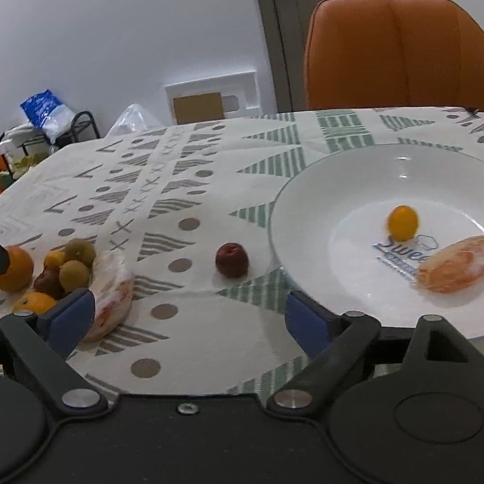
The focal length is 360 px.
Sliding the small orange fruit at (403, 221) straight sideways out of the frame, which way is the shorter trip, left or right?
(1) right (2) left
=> (1)
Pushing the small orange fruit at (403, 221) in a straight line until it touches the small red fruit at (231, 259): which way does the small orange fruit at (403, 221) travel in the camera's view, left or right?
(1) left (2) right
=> (1)
